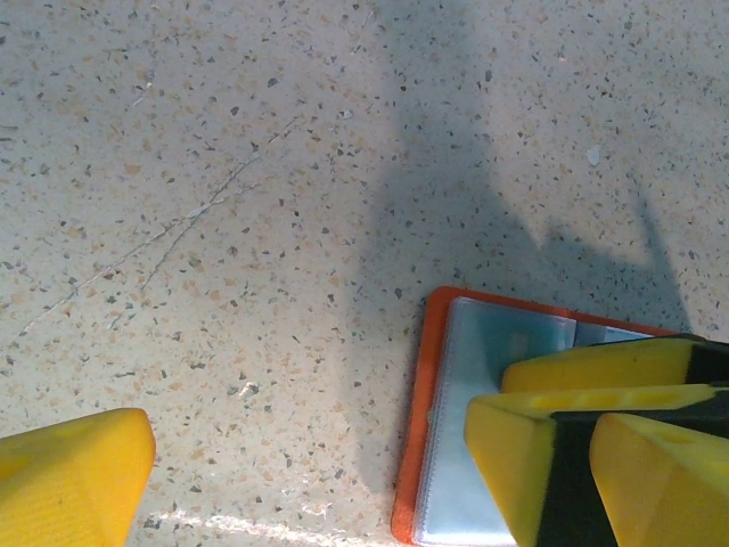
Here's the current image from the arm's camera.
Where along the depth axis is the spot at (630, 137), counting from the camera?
8.4 inches

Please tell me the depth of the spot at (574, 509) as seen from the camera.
3.9 inches

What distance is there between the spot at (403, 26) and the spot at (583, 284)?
5.5 inches

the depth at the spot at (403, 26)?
7.4 inches

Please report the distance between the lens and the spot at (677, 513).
2.7 inches

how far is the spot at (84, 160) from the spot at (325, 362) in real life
4.5 inches

